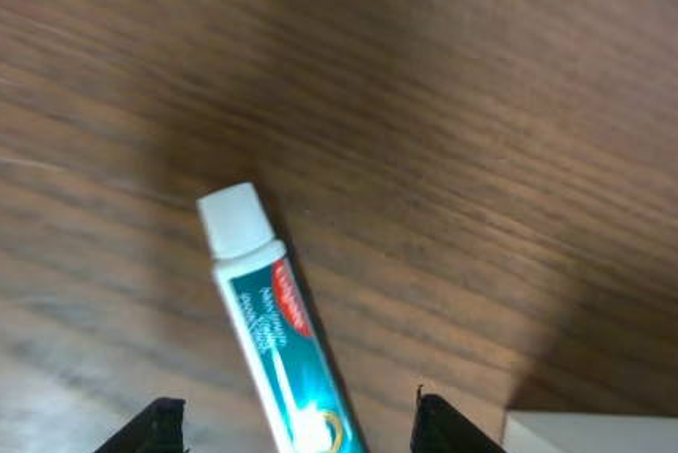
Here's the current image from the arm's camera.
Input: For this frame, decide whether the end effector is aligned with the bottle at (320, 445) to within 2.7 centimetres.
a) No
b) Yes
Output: a
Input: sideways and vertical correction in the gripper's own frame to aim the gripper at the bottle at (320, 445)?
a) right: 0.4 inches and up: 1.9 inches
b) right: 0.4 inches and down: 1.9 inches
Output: b
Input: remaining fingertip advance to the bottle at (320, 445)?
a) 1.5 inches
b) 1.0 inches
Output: a
